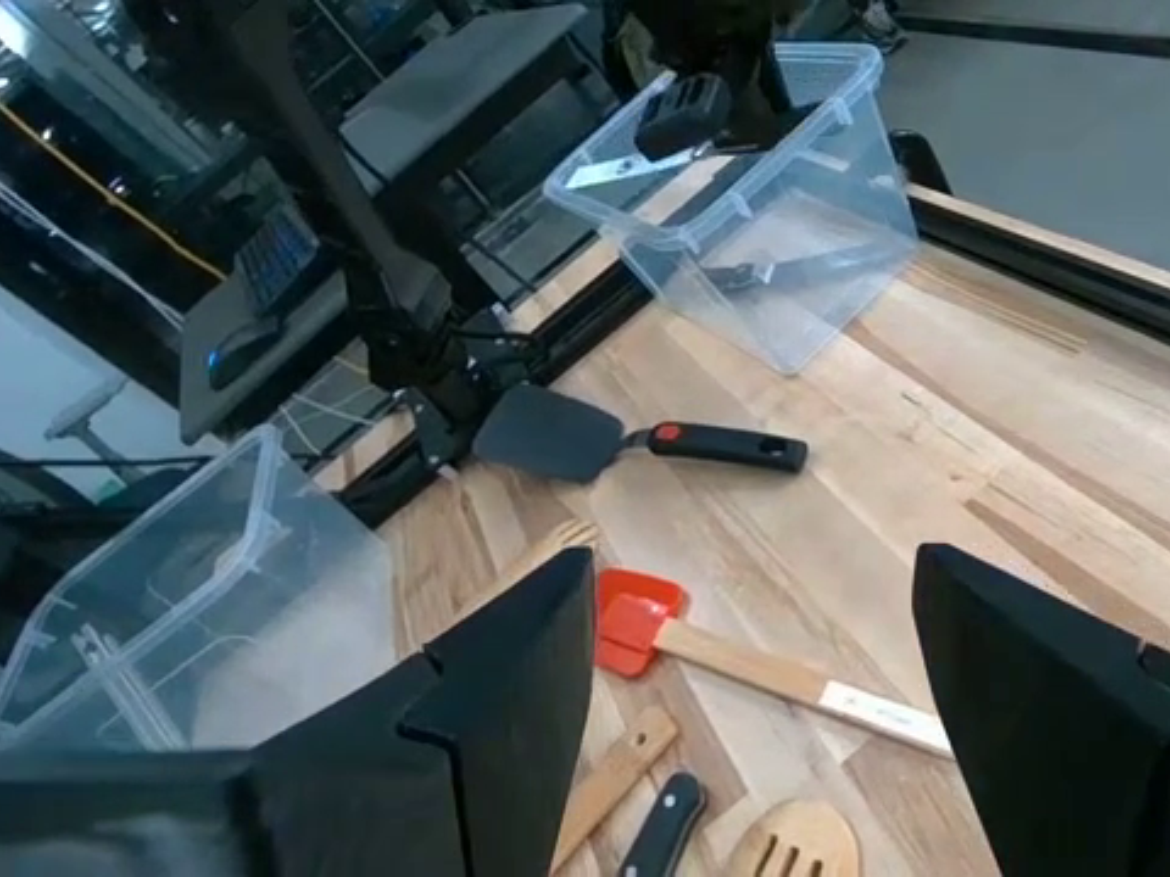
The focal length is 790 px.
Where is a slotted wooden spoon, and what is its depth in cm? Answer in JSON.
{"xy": [800, 841], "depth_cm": 35.3}
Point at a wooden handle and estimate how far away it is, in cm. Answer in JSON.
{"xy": [783, 678], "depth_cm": 41.2}
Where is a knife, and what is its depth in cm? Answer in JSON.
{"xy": [659, 829], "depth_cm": 38.4}
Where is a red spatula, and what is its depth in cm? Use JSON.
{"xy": [642, 600], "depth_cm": 50.0}
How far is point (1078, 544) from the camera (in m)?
0.381
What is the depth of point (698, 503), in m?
0.541
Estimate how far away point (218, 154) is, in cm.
325.4
